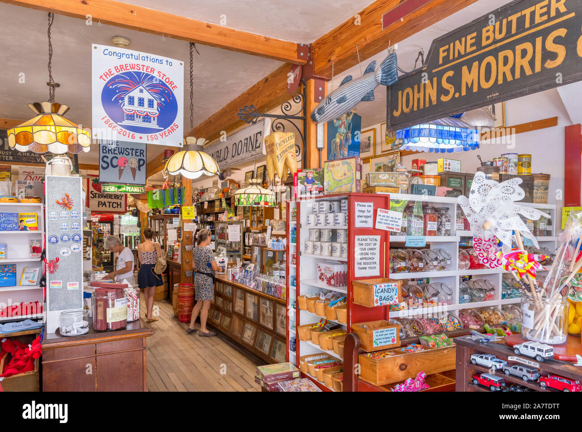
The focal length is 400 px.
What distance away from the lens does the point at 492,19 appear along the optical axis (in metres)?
2.20

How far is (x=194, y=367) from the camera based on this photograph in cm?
519

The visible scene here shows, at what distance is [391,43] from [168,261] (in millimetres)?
7622

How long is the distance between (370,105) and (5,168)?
7.54 metres

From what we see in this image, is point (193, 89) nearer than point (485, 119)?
No

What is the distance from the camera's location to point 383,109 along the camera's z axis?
18.9 feet

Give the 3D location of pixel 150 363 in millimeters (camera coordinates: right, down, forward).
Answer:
(-1899, 1987, 5340)

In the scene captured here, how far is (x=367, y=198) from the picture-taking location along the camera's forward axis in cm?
321

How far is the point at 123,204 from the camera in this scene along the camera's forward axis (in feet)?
35.0

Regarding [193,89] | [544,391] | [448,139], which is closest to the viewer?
[544,391]

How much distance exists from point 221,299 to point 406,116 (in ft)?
16.0

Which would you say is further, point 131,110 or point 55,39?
point 55,39

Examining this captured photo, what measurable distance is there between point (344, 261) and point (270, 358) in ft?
7.01

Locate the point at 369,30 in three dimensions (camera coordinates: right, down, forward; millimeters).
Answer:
(651, -1545, 3301)

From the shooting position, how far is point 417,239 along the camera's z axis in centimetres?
343

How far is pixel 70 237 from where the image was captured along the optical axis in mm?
3555

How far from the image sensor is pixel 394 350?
307 centimetres

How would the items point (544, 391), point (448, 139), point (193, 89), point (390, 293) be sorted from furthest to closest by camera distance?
point (193, 89) > point (448, 139) > point (390, 293) > point (544, 391)

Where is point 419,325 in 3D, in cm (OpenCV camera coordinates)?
(112, 95, 345)

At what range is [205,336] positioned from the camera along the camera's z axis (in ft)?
21.5

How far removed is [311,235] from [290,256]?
352 mm

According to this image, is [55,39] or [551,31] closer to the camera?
[551,31]

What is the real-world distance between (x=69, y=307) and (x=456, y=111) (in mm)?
3518
